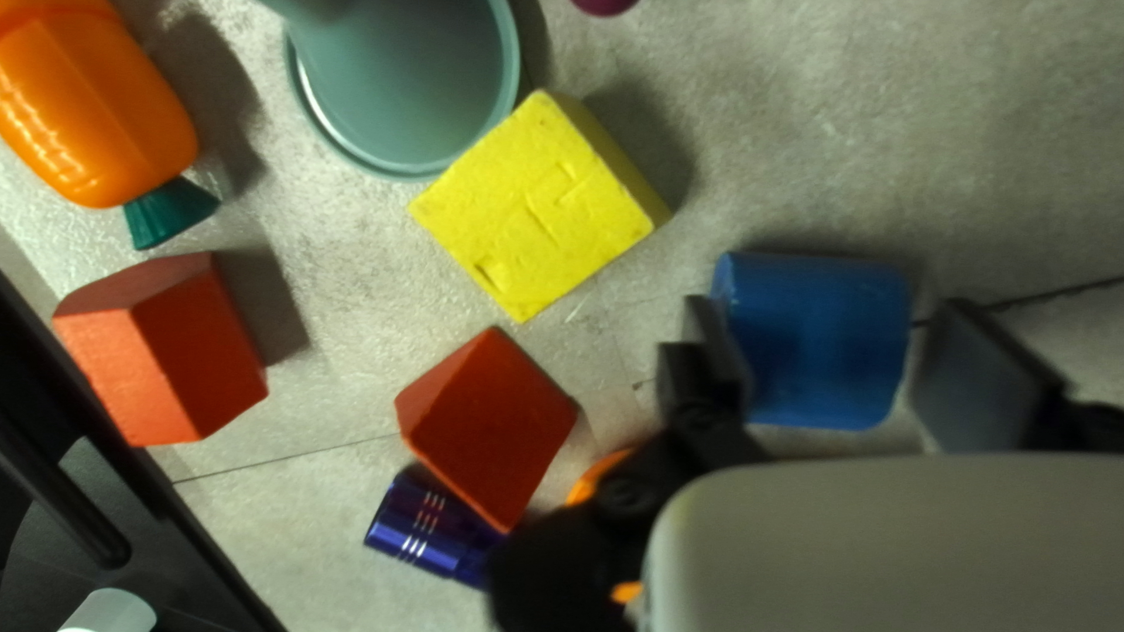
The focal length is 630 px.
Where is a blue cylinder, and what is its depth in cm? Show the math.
Pixel: (814, 308)
Edges: (803, 426), (813, 256)
Apparent size = sqrt((813 - 803)^2 + (426 - 256)^2) = 170 px
True size ≈ 4.0 cm
Distance from the camera = focal length * true size / apparent size = 630 * 4.0 / 170 = 14.8 cm
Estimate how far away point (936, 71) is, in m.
0.140
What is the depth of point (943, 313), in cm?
14.4
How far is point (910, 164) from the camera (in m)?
0.150
